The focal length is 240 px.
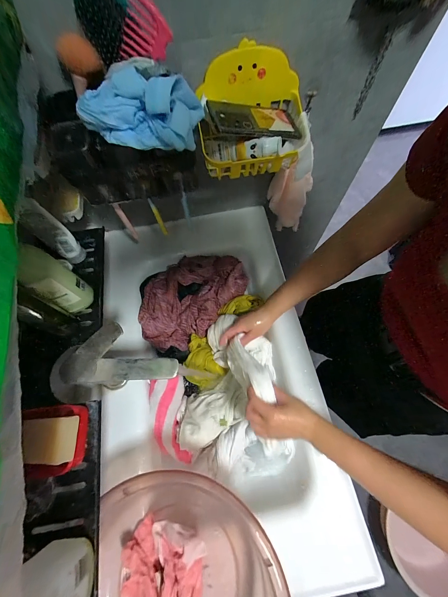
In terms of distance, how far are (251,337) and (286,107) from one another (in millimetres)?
463

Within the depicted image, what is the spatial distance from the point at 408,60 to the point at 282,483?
84.2cm

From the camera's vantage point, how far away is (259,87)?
16.34 inches

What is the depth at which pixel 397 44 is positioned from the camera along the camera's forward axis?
1.315ft

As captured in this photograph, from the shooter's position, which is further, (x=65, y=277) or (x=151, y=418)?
(x=151, y=418)

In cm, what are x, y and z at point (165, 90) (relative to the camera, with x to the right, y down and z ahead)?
(-7.2, -25.9, 29.4)

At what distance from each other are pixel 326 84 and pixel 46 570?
2.641 feet

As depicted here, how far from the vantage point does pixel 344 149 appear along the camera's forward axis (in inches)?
22.63

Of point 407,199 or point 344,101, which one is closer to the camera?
point 407,199

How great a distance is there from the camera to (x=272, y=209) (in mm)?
661

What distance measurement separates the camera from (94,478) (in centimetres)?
33.9

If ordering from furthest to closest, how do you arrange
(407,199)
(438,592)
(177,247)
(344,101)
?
(438,592)
(177,247)
(344,101)
(407,199)

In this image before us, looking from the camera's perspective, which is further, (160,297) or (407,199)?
(160,297)

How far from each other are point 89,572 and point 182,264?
21.46 inches

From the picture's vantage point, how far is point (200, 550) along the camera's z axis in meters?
0.366

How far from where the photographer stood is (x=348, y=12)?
358mm

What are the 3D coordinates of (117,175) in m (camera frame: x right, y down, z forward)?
(-0.178, -0.206, 0.395)

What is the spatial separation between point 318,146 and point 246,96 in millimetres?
233

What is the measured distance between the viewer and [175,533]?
1.252ft

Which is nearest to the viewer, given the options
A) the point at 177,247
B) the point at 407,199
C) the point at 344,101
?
the point at 407,199

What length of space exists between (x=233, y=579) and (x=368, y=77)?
3.013ft

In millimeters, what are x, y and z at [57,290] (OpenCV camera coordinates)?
(-256, -12, 362)

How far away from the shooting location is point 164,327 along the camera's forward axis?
577 millimetres
